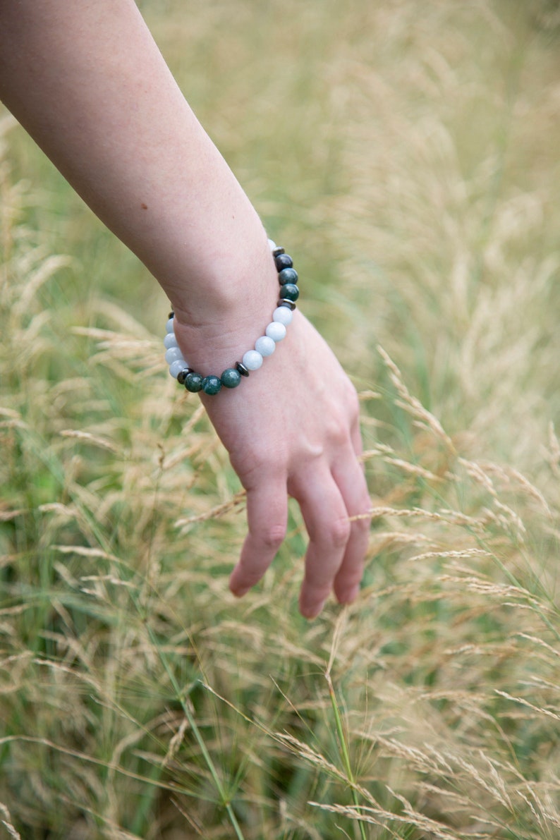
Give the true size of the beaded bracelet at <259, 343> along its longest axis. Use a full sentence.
The longest visible dimension of the beaded bracelet at <259, 343> is 6.3 cm.

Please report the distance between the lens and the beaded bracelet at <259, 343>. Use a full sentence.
Seen from the camera, the beaded bracelet at <259, 343> lies at a depth of 35.1 cm.

